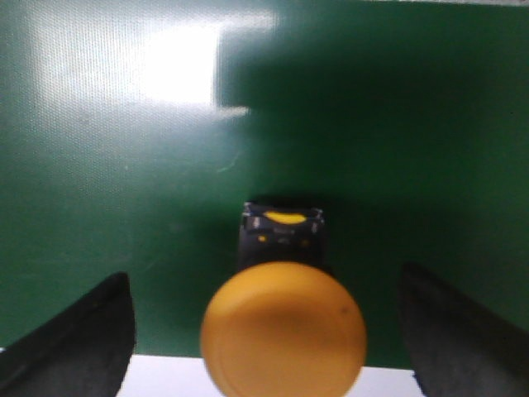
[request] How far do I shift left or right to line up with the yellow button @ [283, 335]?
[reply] 0.003 metres to the right.
